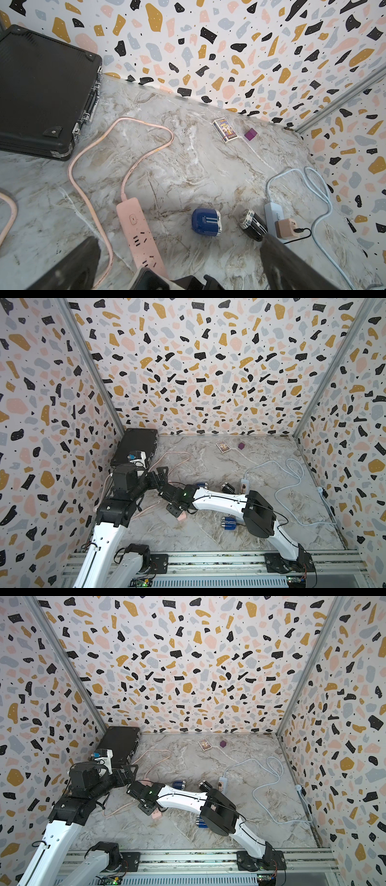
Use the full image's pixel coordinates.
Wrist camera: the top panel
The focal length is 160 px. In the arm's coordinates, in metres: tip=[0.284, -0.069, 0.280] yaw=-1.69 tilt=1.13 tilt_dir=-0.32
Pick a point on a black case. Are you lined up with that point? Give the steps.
Black case: at (19, 95)
Going straight down, the gripper lands at: (123, 266)
Error right in the picture: about -0.250 m
Error up in the picture: about 0.248 m
Picture right, in the arm's axes = (cos(yaw), sin(yaw)) = (cos(-1.69), sin(-1.69)) = (-0.119, -0.993)
Picture up, in the arm's axes = (-sin(yaw), cos(yaw)) = (0.993, -0.119)
Move = error right * picture right + error up * picture up = -0.250 * (-0.119, -0.993) + 0.248 * (0.993, -0.119) = (0.276, 0.219) m
Goal = tip + move = (0.284, -0.069) + (0.276, 0.219) = (0.560, 0.150) m
Length of the move = sqrt(0.276^2 + 0.219^2) = 0.352 m
Lined up (within 0.02 m)? 0.352 >= 0.02, so no
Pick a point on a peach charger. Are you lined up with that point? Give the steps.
Peach charger: at (284, 229)
Going straight down, the gripper lands at: (123, 266)
Error right in the picture: about 0.373 m
Error up in the picture: about 0.075 m
Picture right, in the arm's axes = (cos(yaw), sin(yaw)) = (cos(-1.69), sin(-1.69)) = (-0.119, -0.993)
Picture up, in the arm's axes = (-sin(yaw), cos(yaw)) = (0.993, -0.119)
Move = error right * picture right + error up * picture up = 0.373 * (-0.119, -0.993) + 0.075 * (0.993, -0.119) = (0.030, -0.379) m
Goal = tip + move = (0.284, -0.069) + (0.030, -0.379) = (0.314, -0.448) m
Length of the move = sqrt(0.030^2 + (-0.379)^2) = 0.380 m
Lined up (within 0.02 m)? 0.380 >= 0.02, so no
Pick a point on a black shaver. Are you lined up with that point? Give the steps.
Black shaver: at (251, 226)
Going straight down, the gripper lands at: (123, 266)
Error right in the picture: about 0.293 m
Error up in the picture: about 0.079 m
Picture right, in the arm's axes = (cos(yaw), sin(yaw)) = (cos(-1.69), sin(-1.69)) = (-0.119, -0.993)
Picture up, in the arm's axes = (-sin(yaw), cos(yaw)) = (0.993, -0.119)
Move = error right * picture right + error up * picture up = 0.293 * (-0.119, -0.993) + 0.079 * (0.993, -0.119) = (0.044, -0.300) m
Goal = tip + move = (0.284, -0.069) + (0.044, -0.300) = (0.328, -0.369) m
Length of the move = sqrt(0.044^2 + (-0.300)^2) = 0.303 m
Lined up (within 0.02 m)? 0.303 >= 0.02, so no
